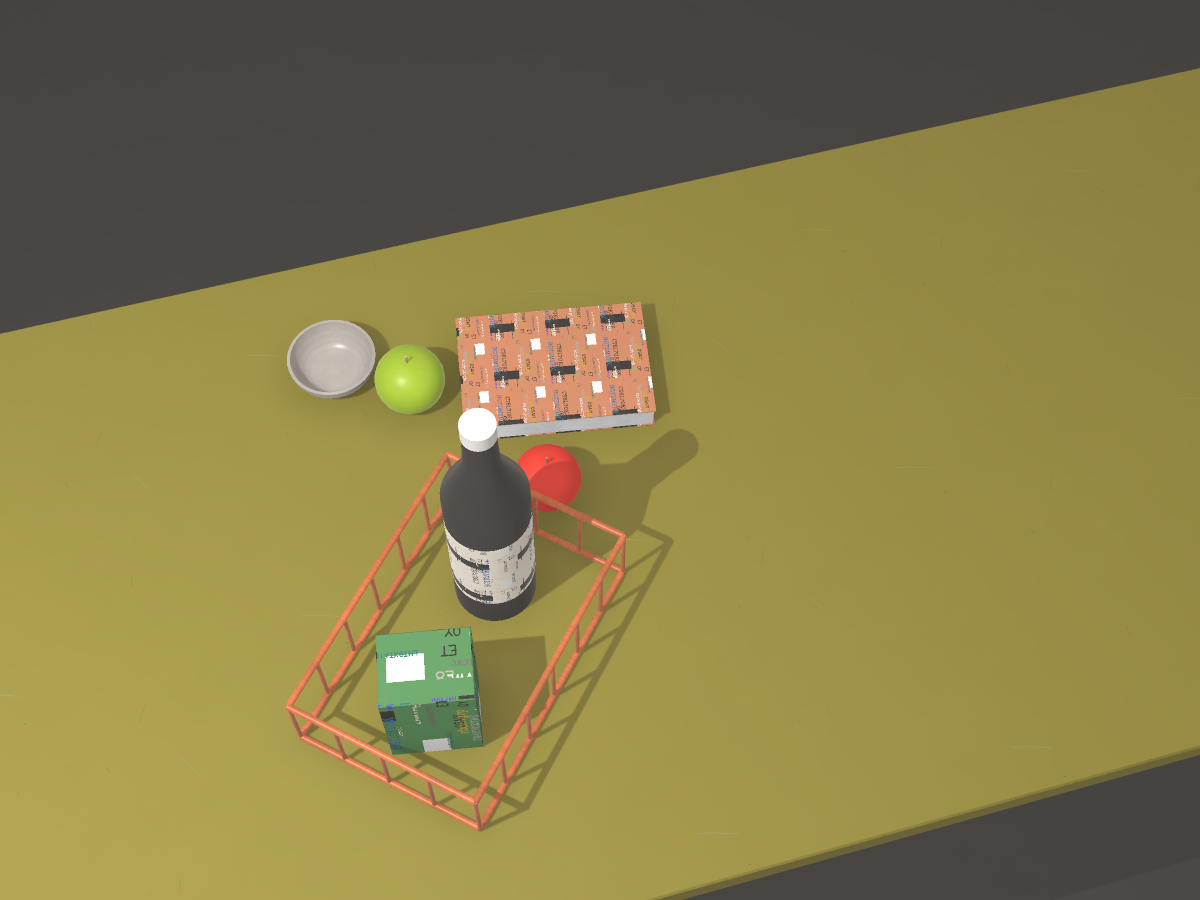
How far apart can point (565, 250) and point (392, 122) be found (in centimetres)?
97.7

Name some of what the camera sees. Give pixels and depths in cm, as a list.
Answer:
- book (557,369): 167.4 cm
- bottle (488,523): 140.6 cm

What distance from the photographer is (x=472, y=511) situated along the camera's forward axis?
1.40 meters

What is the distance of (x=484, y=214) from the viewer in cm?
257.4

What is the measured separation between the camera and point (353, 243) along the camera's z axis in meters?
2.55

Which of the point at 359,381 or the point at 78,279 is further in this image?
the point at 78,279

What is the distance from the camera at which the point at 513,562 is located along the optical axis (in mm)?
1479

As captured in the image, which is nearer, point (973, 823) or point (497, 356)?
point (497, 356)

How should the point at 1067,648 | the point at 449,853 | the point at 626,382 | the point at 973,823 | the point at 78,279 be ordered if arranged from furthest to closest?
the point at 78,279
the point at 973,823
the point at 626,382
the point at 1067,648
the point at 449,853

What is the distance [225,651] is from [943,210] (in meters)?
0.86

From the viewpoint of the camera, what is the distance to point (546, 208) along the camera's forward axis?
2.58 m

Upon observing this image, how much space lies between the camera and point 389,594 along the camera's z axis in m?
1.58

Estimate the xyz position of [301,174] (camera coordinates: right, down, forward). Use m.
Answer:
(-0.456, -0.420, 2.608)

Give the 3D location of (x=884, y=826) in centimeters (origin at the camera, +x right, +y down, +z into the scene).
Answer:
(24.7, 32.7, 148.5)

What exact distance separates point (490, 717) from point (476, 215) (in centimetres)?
120.3

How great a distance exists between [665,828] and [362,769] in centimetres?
27.0

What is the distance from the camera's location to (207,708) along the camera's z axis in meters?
1.53

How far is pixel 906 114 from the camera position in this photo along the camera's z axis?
2672mm
